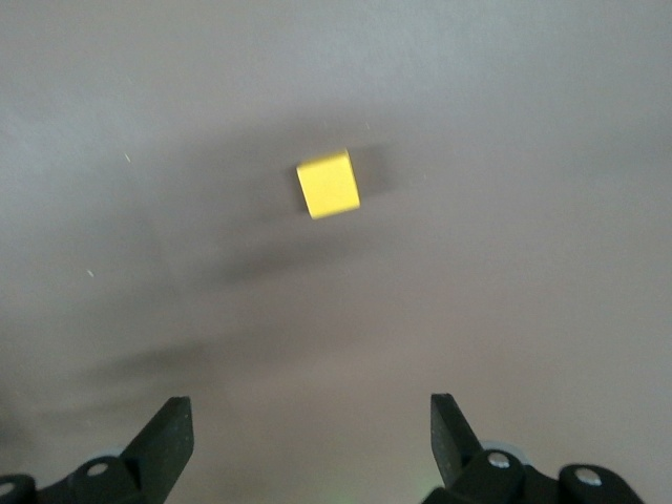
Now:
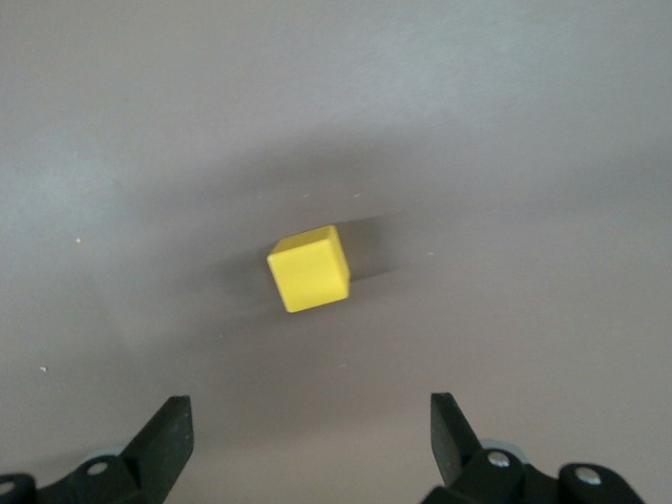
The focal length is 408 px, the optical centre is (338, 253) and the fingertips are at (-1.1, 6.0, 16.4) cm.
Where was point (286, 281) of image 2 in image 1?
[310, 191]
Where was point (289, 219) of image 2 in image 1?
[309, 144]
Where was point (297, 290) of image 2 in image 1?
[319, 200]
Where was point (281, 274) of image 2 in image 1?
[307, 184]
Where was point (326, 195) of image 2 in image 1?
[341, 124]
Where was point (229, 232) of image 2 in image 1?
[259, 153]
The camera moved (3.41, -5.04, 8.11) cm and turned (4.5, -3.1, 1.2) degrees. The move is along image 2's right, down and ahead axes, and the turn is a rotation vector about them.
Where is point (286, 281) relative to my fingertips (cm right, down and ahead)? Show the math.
In image 1: (310, 191)
Lens distortion: small
With the camera's turn undone = (310, 191) rotated by (-4.5, 3.1, -1.2) degrees = (331, 224)
Disparity in y = 224 − 281 = -57 px
Pixels from centre = 224 − 253 = -29 px
Depth = (focal length × move down − pixels from centre × move ahead) / disparity = (408 × (-5.04) − (-29) × 8.11) / (-57) = (-2056.32 − (-235.19)) / (-57) = -1821.13 / (-57) = 31.9 cm
Right of the camera = (x − centre x) × depth / focal length = (286 − 338) × 31.9 / 408 = -4.1 cm
Down from the camera = (y − centre y) × depth / focal length = (281 − 253) × 31.9 / 408 = 2.2 cm
Offset = (right, down, depth) − fingertips = (-4.1, 2.2, 31.9) − (-1.1, 6.0, 16.4) = (-3.0, -3.8, 15.5) cm
Between the fingers? no
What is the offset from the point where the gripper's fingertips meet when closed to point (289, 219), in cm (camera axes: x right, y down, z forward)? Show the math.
In image 1: (309, 144)
Lens distortion: small
With the camera's turn undone = (309, 144) rotated by (-4.5, 3.1, -1.2) degrees = (330, 178)
Disparity in x = 330 − 289 = 41 px
Pixels from centre = 330 − 338 = -8 px
Depth = (focal length × move right − pixels from centre × move ahead) / disparity = (408 × 3.41 − (-8) × 8.11) / 41 = (1391.28 − (-64.88)) / 41 = 1456.16 / 41 = 35.5 cm
Right of the camera = (x − centre x) × depth / focal length = (289 − 338) × 35.5 / 408 = -4.3 cm
Down from the camera = (y − centre y) × depth / focal length = (219 − 253) × 35.5 / 408 = -3.0 cm
Offset = (right, down, depth) − fingertips = (-4.3, -3.0, 35.5) − (-1.1, 6.0, 16.4) = (-3.2, -9.0, 19.1) cm
Between the fingers? no
